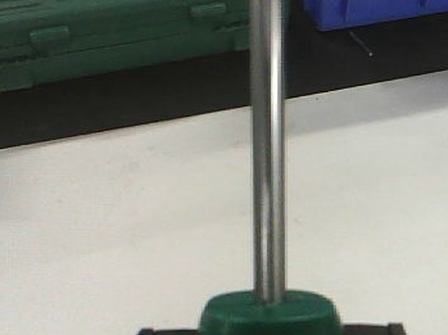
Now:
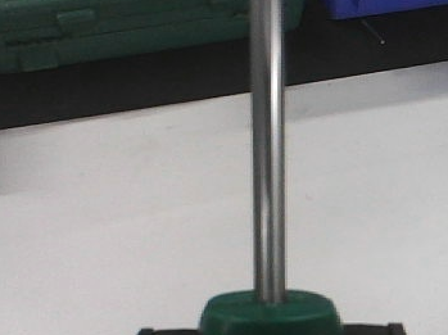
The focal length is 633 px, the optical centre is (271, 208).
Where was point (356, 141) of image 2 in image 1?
[345, 159]
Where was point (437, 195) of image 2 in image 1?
[431, 215]
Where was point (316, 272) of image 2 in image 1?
hidden
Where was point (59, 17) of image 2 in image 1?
[32, 35]
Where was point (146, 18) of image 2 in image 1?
[125, 34]
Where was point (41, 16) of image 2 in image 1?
[13, 34]
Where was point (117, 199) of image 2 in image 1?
[97, 227]
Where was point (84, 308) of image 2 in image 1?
out of view
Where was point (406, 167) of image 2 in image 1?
[398, 186]
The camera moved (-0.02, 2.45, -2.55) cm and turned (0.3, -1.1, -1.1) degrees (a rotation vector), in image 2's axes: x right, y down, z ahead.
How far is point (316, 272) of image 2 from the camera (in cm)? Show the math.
Same point in image 1: hidden, so can't triangulate
Estimated depth ≈ 53.8 cm
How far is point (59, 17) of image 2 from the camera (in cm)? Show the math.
Same point in image 1: (32, 35)
Lens distortion: small
Without the rotation = (32, 35) rotated by (-0.3, 1.1, 1.1) degrees = (49, 35)
Disparity in y = 35 - 17 = 18 px
Pixels from centre = 35 - 208 = -173 px
Depth = (focal length × move down - pixels from centre × move ahead) / disparity = (633 × 2.45 - (-173) × (-2.55)) / 18 = (1550.85 - 441.15) / 18 = 1109.7 / 18 = 61.7 cm
